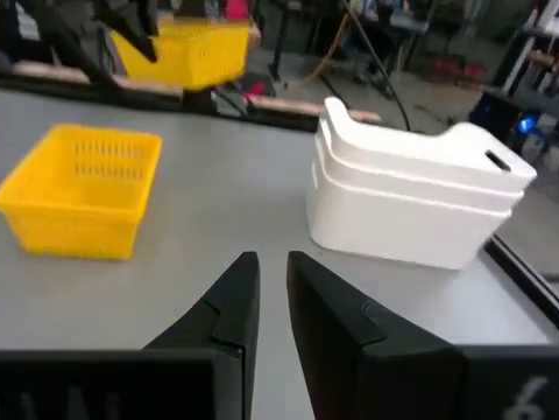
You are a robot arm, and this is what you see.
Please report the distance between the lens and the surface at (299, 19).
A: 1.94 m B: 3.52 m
B

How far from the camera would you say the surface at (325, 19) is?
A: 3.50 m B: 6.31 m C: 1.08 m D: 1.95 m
A

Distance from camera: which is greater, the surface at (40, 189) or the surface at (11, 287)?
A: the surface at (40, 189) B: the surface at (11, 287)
A

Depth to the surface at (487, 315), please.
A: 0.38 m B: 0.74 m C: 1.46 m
A

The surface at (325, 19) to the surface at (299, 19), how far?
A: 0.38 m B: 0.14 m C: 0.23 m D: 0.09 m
C

